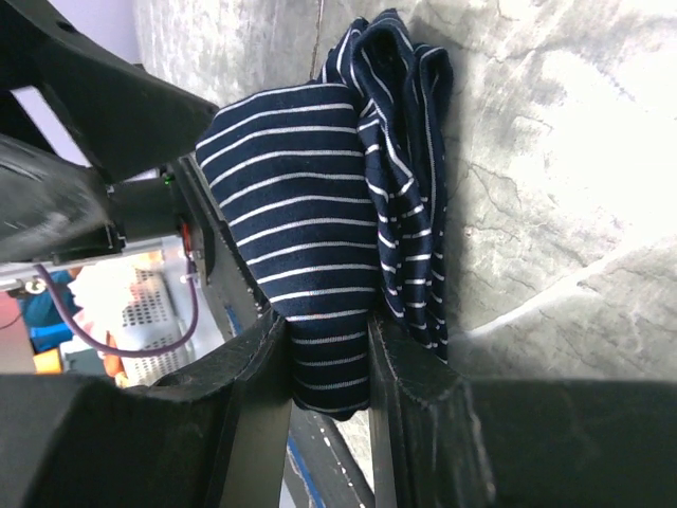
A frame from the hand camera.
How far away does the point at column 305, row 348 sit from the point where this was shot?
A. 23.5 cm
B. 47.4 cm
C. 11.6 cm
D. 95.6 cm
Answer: C. 11.6 cm
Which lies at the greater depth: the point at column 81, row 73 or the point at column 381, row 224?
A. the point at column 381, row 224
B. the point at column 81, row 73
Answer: B. the point at column 81, row 73
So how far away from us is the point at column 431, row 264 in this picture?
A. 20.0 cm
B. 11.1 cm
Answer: B. 11.1 cm
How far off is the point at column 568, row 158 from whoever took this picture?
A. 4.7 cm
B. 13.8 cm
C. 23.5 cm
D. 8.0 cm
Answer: D. 8.0 cm
